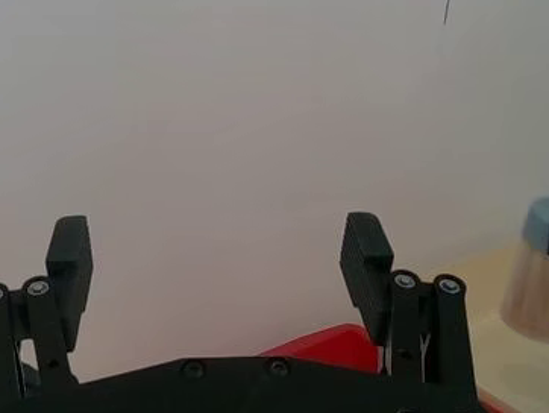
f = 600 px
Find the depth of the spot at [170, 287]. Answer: Depth: 0.513 m.
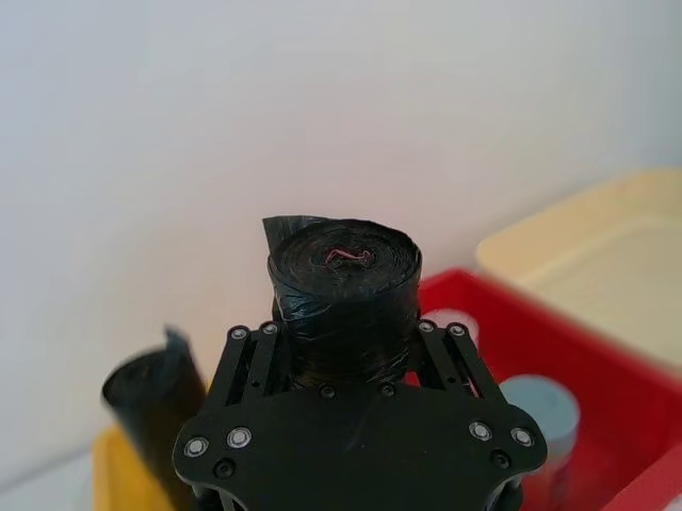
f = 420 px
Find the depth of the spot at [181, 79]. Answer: Depth: 0.334 m.
